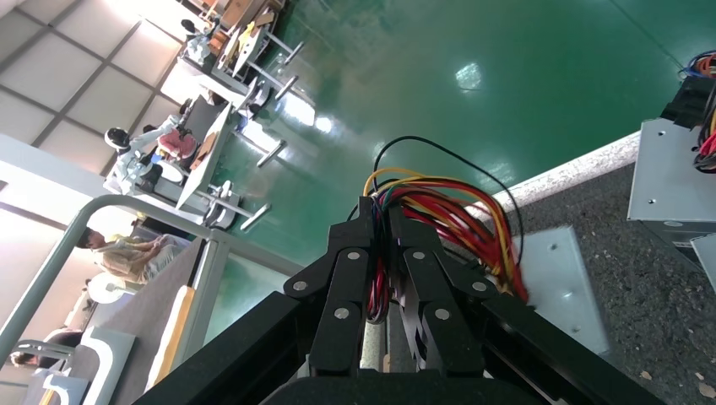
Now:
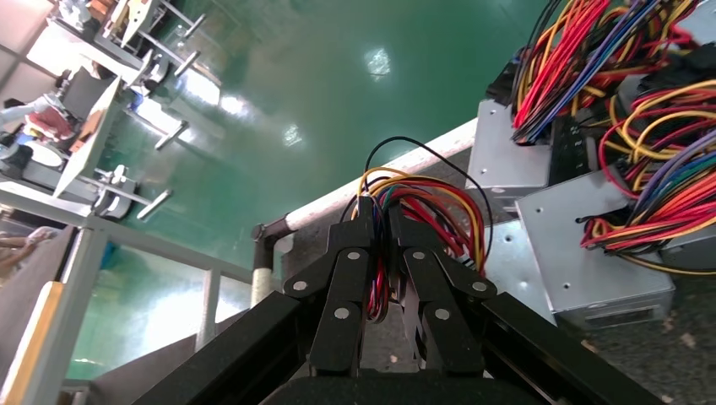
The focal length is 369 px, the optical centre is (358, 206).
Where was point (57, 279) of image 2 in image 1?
[190, 285]
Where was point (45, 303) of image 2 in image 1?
[181, 305]
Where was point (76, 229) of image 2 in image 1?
[204, 241]
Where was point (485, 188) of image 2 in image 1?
[654, 221]
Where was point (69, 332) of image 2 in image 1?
[198, 334]
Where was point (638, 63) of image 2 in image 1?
out of view
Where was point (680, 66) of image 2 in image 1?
out of view
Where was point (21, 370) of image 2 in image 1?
[163, 363]
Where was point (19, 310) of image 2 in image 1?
[159, 310]
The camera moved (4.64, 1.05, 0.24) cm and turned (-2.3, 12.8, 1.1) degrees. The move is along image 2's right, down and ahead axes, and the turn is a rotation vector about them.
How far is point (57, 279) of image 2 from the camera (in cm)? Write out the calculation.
In image 1: (190, 285)
Lens distortion: small
Corrected for the turn = (190, 285) rotated by (2.3, -12.8, -1.1) degrees = (81, 284)
Shift in x = 81 - 57 = 24 px
Pixels from centre = 81 - 358 = -277 px
Depth = (focal length * move right - pixels from centre * move ahead) / shift = (369 * 4.64 - (-277) * 0.24) / 24 = (1712.16 - (-66.48)) / 24 = 1778.64 / 24 = 74.1 cm
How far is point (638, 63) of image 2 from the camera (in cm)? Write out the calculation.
In image 1: out of view, so can't triangulate
Estimated depth: about 22.8 cm
